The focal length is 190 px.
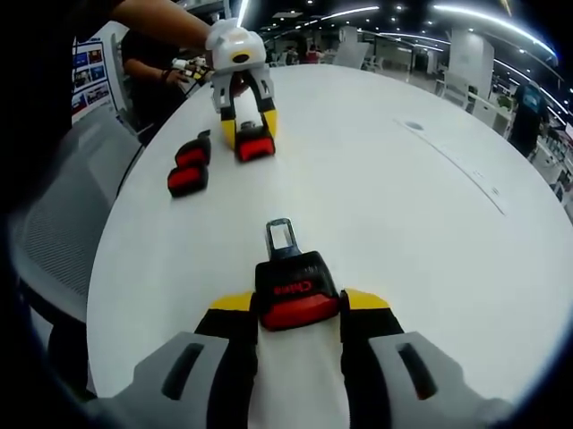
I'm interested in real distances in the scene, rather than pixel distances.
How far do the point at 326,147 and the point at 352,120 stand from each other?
0.14 metres

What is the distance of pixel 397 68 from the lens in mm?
3437

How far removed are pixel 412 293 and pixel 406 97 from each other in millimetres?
714

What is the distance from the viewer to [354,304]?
0.09m

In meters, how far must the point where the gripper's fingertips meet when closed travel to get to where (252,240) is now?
0.06

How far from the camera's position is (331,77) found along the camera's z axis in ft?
2.40

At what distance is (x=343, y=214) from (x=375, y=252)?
49 mm

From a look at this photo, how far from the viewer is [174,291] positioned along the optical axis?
0.13 metres

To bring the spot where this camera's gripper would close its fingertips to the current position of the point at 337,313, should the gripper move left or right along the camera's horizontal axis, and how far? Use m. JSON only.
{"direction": "right", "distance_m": 0.023}

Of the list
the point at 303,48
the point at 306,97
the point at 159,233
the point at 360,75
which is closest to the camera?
the point at 159,233

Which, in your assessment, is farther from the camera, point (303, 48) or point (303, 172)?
point (303, 48)

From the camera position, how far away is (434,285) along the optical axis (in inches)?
4.45

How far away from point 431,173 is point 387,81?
0.84 meters

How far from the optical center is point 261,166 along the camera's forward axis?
0.784 feet

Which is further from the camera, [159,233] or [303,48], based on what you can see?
[303,48]

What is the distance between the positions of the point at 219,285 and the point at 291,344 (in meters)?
0.07

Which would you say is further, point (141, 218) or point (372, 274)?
point (141, 218)

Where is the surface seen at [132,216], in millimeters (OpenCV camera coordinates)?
(-228, 11, 197)

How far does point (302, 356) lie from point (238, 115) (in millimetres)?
470

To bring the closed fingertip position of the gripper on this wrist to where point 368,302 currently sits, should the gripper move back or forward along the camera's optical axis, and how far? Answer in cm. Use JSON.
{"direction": "back", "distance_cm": 4.1}

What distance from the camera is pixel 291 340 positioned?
103mm

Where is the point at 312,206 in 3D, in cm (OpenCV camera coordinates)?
(2.0, -0.3, 18.5)

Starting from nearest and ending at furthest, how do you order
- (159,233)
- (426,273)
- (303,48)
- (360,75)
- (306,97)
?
(426,273) → (159,233) → (306,97) → (360,75) → (303,48)

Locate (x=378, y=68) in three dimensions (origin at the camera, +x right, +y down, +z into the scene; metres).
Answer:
(2.318, -3.834, 3.668)

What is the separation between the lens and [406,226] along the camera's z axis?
15.7 centimetres

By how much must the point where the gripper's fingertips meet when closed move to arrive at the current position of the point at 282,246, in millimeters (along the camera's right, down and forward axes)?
(-13, -31, 27)

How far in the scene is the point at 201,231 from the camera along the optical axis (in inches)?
6.80
